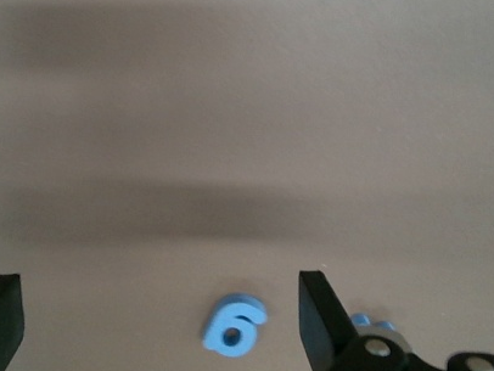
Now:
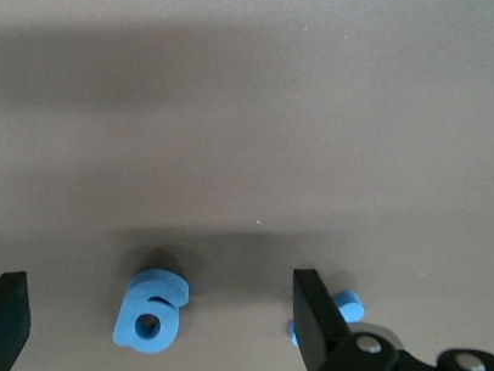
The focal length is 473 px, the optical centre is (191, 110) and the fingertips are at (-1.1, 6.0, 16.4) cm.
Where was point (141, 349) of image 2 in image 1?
[225, 353]
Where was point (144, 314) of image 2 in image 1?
[228, 327]
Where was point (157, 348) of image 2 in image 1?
[238, 353]
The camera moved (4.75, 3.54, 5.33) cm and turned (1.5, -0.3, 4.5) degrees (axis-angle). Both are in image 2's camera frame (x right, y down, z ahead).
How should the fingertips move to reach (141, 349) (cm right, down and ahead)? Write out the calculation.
Same point in image 1: (225, 353)
Lens distortion: small
With the camera's turn undone = (225, 353) rotated by (-1.5, 0.3, -4.5) degrees = (248, 365)
Disparity in x = 248 - 141 = 107 px
Pixels from centre = 248 - 191 = 57 px
Depth = (focal length * move right - pixels from centre * move ahead) / disparity = (473 * 4.75 - 57 * 5.33) / 107 = (2246.75 - 303.81) / 107 = 1942.94 / 107 = 18.2 cm
Right of the camera = (x - centre x) * depth / focal length = (141 - 191) * 18.2 / 473 = -1.9 cm
Down from the camera = (y - centre y) * depth / focal length = (349 - 110) * 18.2 / 473 = 9.2 cm
Offset = (right, down, depth) - fingertips = (-1.9, 9.2, 18.2) - (-1.1, 6.0, 16.4) = (-0.8, 3.2, 1.8) cm
If I closed now, would that point be between the fingertips? no
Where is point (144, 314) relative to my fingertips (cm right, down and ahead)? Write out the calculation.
Same point in image 1: (228, 327)
Lens distortion: small
With the camera's turn undone = (228, 327) rotated by (-1.5, 0.3, -4.5) degrees = (249, 339)
Disparity in x = 249 - 144 = 105 px
Pixels from centre = 249 - 191 = 58 px
Depth = (focal length * move right - pixels from centre * move ahead) / disparity = (473 * 4.75 - 58 * 5.33) / 105 = (2246.75 - 309.14) / 105 = 1937.61 / 105 = 18.5 cm
Right of the camera = (x - centre x) * depth / focal length = (144 - 191) * 18.5 / 473 = -1.8 cm
Down from the camera = (y - centre y) * depth / focal length = (314 - 110) * 18.5 / 473 = 8.0 cm
Offset = (right, down, depth) - fingertips = (-1.8, 8.0, 18.5) - (-1.1, 6.0, 16.4) = (-0.7, 2.0, 2.1) cm
If I closed now, would that point be between the fingertips? no
